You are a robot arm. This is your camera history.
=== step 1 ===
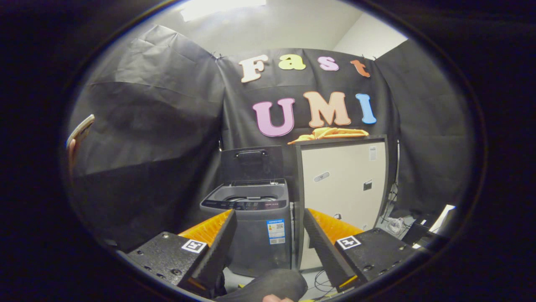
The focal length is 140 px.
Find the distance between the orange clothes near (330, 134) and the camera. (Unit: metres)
0.420 m

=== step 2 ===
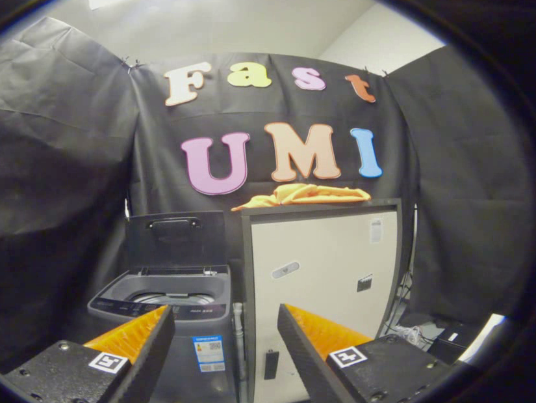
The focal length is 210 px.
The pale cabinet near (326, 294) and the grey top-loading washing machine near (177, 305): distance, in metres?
0.333 m

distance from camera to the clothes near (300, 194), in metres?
0.398 m

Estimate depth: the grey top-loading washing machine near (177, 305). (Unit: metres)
0.403 m

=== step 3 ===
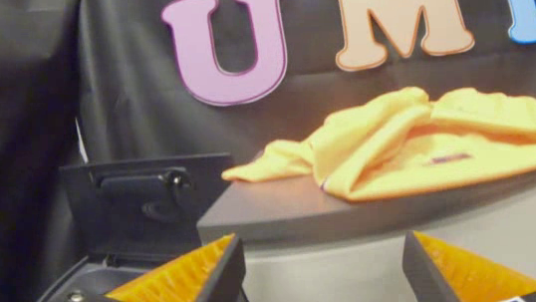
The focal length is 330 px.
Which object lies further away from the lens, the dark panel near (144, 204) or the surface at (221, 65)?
the surface at (221, 65)

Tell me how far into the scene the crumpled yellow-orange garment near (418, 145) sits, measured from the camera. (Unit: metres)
0.186 m

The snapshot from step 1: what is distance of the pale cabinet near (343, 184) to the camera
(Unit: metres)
0.394 m

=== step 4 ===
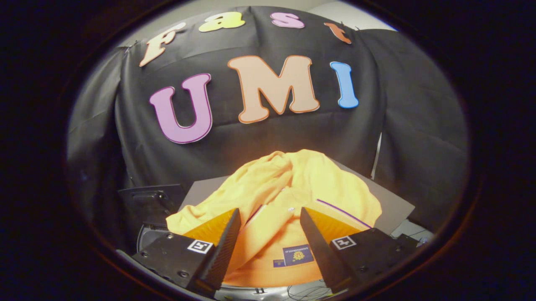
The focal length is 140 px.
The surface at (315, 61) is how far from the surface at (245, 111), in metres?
0.402 m

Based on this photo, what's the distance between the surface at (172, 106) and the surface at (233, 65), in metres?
0.296 m

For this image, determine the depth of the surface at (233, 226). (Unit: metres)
0.106 m

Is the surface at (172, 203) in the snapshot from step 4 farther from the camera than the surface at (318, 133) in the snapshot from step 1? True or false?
false

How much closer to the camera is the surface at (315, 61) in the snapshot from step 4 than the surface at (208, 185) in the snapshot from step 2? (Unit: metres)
0.439 m

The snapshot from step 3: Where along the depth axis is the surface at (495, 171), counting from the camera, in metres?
0.137 m

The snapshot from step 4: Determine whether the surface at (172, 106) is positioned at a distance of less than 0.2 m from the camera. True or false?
false

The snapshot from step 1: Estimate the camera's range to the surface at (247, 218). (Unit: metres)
0.439 m

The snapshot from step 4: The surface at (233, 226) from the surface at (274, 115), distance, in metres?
0.466 m

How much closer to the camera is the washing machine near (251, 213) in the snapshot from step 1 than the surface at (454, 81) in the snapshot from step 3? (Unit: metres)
0.173 m

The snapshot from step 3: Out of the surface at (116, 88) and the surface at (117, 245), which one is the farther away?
the surface at (116, 88)

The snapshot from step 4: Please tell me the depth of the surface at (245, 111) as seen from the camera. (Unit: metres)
0.467 m

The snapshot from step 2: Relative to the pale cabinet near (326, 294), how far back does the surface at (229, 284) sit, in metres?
0.176 m

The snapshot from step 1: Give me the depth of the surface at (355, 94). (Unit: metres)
0.831 m

